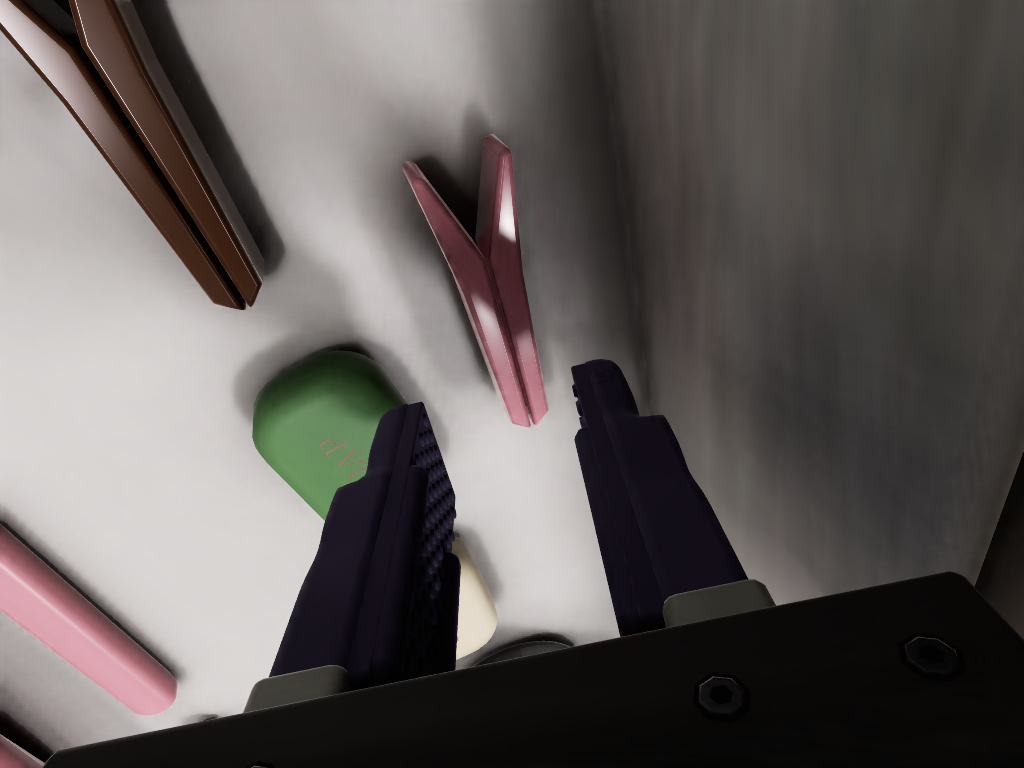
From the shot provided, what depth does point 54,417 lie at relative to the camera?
0.164 meters

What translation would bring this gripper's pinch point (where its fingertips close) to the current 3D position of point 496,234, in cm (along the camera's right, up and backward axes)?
(-0.3, 4.7, -0.1)

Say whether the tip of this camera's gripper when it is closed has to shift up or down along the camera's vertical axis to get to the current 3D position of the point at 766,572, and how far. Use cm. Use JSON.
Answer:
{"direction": "down", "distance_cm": 3.9}

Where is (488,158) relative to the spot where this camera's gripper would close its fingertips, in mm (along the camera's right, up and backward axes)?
(-5, 65, 1)

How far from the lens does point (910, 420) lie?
0.318ft

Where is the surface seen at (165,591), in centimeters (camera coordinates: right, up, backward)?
(-11.0, -6.6, -20.6)

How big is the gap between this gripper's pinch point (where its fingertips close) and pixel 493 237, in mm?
47

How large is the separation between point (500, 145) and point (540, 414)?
7.6cm

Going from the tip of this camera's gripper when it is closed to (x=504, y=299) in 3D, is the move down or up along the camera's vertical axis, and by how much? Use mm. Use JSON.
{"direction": "up", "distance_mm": 33}

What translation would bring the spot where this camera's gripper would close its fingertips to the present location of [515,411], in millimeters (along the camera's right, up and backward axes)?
(1, 4, -32)

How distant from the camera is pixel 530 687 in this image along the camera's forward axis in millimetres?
62

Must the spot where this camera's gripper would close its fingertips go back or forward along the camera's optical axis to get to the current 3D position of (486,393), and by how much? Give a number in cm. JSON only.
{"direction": "forward", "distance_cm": 4.6}

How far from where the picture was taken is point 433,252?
169 millimetres

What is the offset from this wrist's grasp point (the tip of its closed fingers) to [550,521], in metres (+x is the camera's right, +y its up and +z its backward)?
(0.015, -0.039, -0.087)

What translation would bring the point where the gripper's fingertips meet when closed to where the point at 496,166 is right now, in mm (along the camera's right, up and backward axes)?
(-3, 61, 6)

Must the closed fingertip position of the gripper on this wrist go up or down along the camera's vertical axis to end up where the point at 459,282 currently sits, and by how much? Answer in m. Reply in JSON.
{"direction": "up", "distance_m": 0.037}

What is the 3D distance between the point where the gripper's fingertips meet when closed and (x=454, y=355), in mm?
44

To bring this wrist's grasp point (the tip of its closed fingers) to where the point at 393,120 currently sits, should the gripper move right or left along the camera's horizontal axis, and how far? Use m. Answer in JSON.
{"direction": "left", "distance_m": 0.027}
